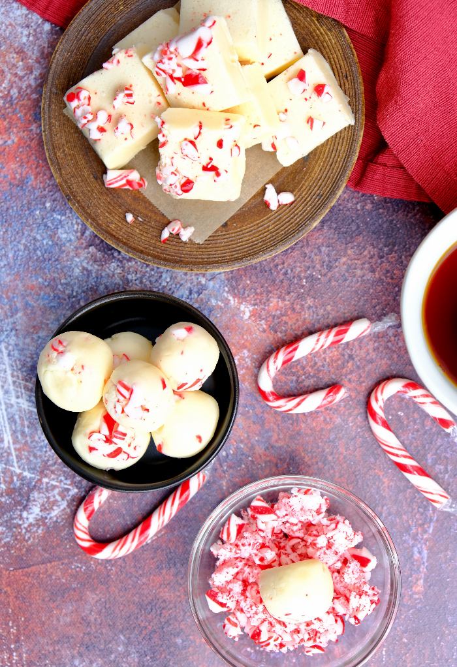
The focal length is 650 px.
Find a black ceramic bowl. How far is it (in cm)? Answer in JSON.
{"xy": [151, 327], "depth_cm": 29.4}
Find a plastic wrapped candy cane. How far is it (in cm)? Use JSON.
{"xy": [307, 350], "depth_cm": 30.1}
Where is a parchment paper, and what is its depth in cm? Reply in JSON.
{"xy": [202, 207], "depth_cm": 28.9}
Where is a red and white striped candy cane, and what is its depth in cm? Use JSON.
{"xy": [137, 532], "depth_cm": 30.9}
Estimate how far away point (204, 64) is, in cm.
25.8
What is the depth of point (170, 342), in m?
0.263
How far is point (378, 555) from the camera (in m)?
0.305
